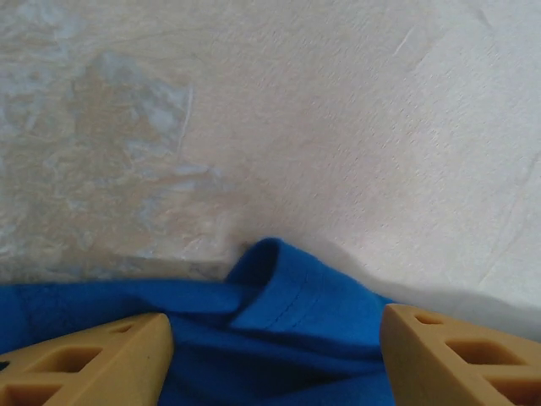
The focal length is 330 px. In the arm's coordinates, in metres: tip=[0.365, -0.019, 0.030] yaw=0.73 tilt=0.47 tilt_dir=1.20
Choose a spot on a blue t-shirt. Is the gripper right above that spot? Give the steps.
Blue t-shirt: at (281, 334)
Going straight down, the gripper lands at: (265, 315)
Error right in the picture: about 0.005 m
Error up in the picture: about -0.009 m
Picture right, in the arm's axes = (cos(yaw), sin(yaw)) = (cos(0.73), sin(0.73)) = (0.745, 0.667)
Picture up, in the arm's axes = (-sin(yaw), cos(yaw)) = (-0.667, 0.745)
Move = error right * picture right + error up * picture up = 0.005 * (0.745, 0.667) + (-0.009) * (-0.667, 0.745) = (0.010, -0.003) m
Target = tip + move = (0.365, -0.019) + (0.010, -0.003) = (0.375, -0.022) m
Length of the move = sqrt(0.010^2 + (-0.003)^2) = 0.010 m
Lined up (within 0.02 m)? 0.010 < 0.02, so yes
